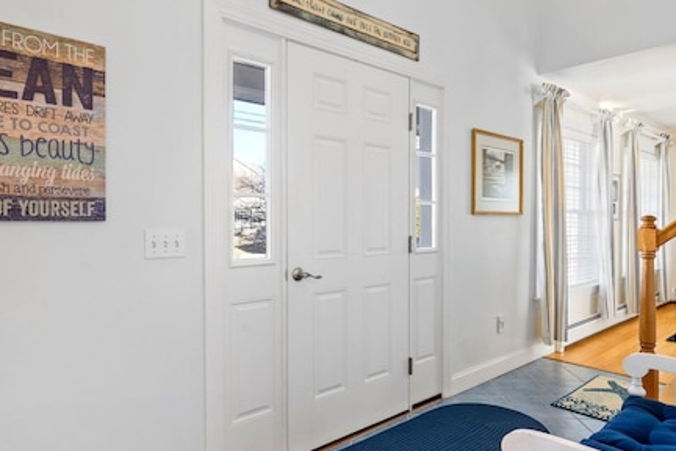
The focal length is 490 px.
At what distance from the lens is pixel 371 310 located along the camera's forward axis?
286cm

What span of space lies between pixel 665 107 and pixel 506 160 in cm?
297

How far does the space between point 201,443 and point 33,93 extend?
151 cm

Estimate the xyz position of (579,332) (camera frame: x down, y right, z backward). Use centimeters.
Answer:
(107, 241, -493)

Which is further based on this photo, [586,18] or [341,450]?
[586,18]

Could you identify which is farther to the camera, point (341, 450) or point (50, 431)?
point (341, 450)

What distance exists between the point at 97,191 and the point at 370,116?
5.16 feet

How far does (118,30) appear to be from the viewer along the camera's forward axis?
1848mm

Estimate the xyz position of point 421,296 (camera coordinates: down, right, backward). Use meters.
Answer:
(0.46, 0.54, -3.19)

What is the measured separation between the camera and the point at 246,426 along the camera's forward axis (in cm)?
228

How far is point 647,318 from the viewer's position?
273cm

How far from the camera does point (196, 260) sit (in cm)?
206

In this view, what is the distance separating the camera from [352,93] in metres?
2.74

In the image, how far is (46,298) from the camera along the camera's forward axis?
65.8 inches

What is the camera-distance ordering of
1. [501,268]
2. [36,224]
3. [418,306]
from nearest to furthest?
[36,224], [418,306], [501,268]

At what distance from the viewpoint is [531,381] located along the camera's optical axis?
369 centimetres

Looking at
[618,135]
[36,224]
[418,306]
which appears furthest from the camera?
[618,135]

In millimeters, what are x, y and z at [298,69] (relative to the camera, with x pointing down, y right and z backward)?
(-783, -202, -2474)

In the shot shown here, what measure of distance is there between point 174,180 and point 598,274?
16.3 feet

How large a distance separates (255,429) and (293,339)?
0.46 m

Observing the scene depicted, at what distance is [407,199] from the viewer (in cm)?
306

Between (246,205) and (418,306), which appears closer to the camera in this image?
(246,205)

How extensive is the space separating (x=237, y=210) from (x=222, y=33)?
79 cm
